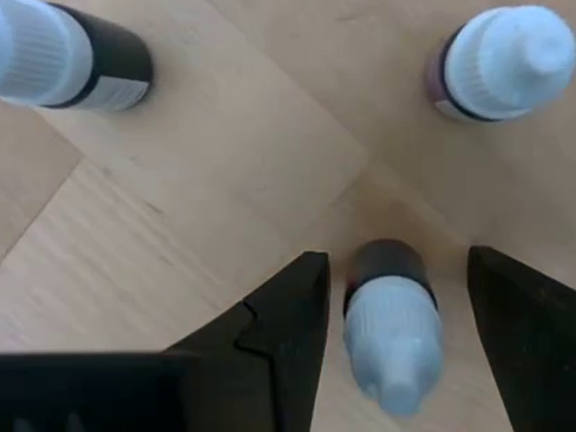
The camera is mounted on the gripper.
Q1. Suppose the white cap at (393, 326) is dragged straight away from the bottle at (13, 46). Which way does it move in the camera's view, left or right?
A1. Right

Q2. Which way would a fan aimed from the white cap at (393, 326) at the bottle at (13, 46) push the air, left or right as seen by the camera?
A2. Left

